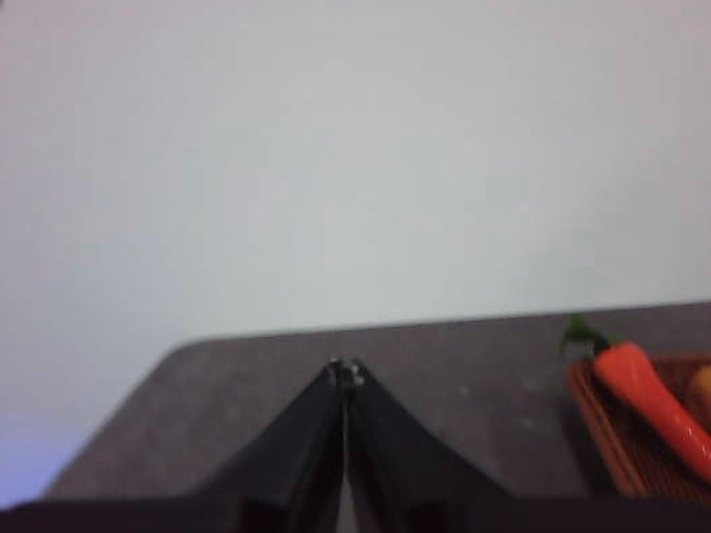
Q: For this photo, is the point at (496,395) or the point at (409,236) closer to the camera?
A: the point at (496,395)
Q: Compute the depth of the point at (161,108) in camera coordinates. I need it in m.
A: 0.771 meters
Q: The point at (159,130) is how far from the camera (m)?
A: 0.779 meters
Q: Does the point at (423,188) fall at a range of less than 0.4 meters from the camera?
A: no
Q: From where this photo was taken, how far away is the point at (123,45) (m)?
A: 0.752 meters
